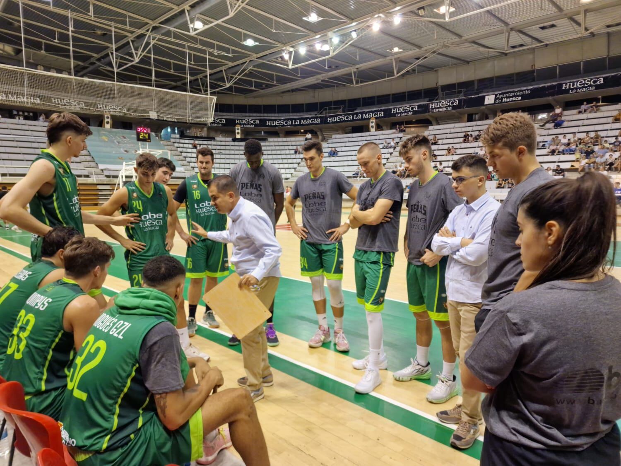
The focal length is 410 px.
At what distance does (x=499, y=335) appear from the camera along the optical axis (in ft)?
3.51

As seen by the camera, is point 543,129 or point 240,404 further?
point 543,129

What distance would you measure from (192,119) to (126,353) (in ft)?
48.4

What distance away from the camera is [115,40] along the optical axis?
58.7 ft

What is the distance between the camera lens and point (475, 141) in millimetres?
22016

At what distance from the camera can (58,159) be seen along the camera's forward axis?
2854 millimetres

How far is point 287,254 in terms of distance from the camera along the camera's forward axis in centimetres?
861

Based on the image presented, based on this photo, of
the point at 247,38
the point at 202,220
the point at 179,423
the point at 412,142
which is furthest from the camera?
the point at 247,38

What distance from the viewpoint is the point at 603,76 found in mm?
18078

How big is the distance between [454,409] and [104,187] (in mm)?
21641

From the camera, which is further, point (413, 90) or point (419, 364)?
point (413, 90)

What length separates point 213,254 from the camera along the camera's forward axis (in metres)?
4.45

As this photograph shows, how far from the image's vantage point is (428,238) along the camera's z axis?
304 cm

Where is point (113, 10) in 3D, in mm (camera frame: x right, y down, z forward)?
(-6968, -7884, 14438)

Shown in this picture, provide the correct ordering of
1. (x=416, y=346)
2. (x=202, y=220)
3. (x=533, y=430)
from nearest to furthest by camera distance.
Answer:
(x=533, y=430) → (x=416, y=346) → (x=202, y=220)

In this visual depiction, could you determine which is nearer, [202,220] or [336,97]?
[202,220]

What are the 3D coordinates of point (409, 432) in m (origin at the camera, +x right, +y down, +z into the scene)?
(0.62, 1.24, 2.54)

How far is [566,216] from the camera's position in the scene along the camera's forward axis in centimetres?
106

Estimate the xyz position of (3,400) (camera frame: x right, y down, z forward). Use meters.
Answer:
(-1.17, 0.64, 1.55)

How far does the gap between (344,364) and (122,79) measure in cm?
2607

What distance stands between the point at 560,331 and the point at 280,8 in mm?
16049

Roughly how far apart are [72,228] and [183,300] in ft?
2.80

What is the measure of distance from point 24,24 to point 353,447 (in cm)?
2022
